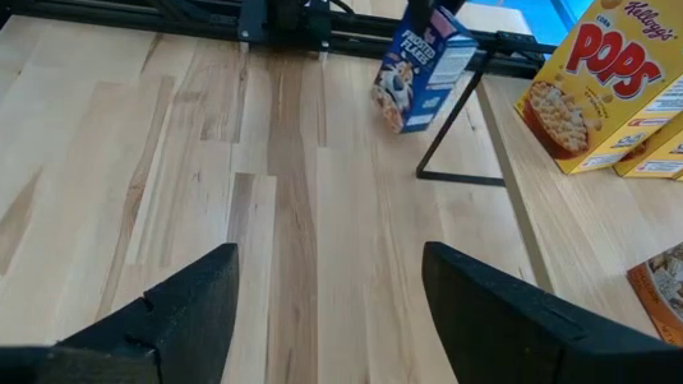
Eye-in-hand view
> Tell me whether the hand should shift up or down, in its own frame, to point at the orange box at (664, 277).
down
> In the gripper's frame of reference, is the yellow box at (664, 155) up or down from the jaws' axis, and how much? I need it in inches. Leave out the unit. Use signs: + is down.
0.9
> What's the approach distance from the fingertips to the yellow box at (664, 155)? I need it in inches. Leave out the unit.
7.0
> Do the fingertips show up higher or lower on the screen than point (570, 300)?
higher
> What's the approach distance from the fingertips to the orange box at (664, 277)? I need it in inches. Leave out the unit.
4.1
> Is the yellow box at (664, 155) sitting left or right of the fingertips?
right
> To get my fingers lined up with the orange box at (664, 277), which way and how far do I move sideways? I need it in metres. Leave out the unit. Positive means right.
0.198
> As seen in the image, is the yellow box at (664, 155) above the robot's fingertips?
yes
